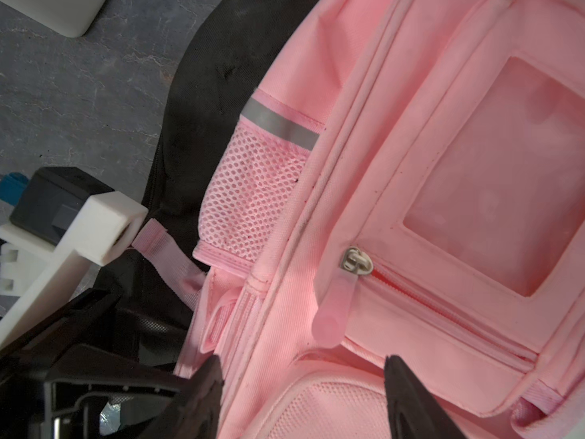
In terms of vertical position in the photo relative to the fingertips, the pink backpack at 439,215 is further up.
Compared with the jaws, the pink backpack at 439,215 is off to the right.
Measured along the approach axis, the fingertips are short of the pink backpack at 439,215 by 5.8 centimeters.
